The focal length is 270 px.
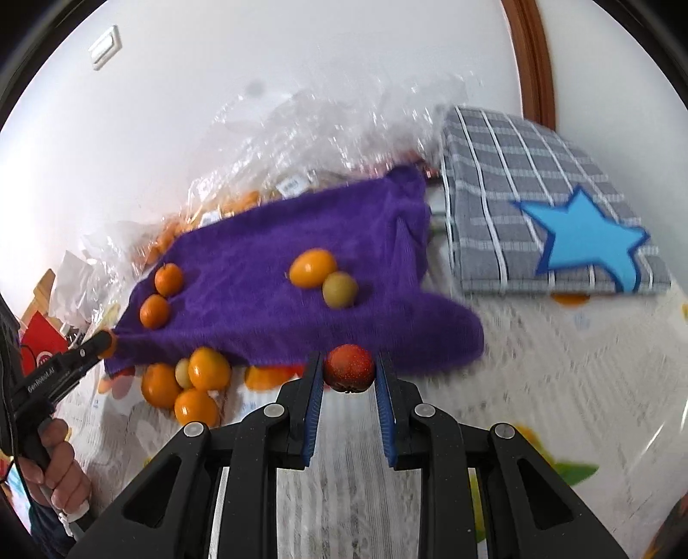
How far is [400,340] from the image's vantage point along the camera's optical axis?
143mm

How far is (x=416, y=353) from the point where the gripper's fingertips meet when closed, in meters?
0.040

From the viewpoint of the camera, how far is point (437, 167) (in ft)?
0.929

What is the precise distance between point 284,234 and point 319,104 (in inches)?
7.99

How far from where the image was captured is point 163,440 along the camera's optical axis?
152mm

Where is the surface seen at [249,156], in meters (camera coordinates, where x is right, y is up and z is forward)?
(-0.169, 0.232, 0.384)

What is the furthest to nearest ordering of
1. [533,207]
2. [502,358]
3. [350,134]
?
[350,134], [533,207], [502,358]

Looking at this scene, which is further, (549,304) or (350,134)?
(350,134)

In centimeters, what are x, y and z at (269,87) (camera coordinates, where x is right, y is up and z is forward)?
(-13.9, 35.9, 34.2)

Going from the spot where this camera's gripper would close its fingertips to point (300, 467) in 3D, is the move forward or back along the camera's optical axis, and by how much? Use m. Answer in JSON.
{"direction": "back", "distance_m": 0.065}

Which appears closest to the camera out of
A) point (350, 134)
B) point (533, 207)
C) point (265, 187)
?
point (533, 207)

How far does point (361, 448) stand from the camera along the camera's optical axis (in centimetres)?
13.0

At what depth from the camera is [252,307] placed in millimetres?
233

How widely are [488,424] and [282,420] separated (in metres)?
0.113

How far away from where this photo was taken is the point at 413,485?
0.353 feet

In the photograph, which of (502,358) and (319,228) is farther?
(319,228)

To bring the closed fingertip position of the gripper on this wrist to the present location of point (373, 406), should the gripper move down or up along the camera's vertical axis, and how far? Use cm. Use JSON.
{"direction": "down", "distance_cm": 3.1}

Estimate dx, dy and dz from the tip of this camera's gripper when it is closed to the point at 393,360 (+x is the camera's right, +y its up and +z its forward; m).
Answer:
(0.024, -0.002, 0.018)

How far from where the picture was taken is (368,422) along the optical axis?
0.141 metres

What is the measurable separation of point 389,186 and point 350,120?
0.134 metres

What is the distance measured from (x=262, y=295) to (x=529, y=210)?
0.275m

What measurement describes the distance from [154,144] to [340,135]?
1.291ft

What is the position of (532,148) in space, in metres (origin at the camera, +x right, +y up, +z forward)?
(0.238, 0.189, 0.244)

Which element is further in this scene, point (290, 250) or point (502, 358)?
point (290, 250)

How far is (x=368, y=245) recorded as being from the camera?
0.254 m

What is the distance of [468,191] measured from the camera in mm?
233

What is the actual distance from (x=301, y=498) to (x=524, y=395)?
0.460ft
